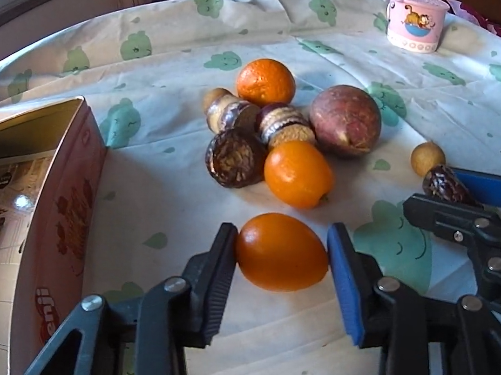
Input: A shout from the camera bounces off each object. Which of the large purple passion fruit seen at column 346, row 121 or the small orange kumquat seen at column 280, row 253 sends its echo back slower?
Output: The large purple passion fruit.
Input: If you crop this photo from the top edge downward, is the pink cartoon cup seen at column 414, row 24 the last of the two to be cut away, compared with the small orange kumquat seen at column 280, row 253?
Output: No.
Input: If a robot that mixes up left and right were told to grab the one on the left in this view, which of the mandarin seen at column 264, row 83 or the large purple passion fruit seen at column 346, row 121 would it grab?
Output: The large purple passion fruit.
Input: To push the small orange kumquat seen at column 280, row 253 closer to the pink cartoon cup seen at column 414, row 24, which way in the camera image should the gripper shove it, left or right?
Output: Right.
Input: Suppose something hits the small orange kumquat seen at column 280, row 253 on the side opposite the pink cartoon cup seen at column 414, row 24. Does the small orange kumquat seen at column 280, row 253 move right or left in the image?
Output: Right.
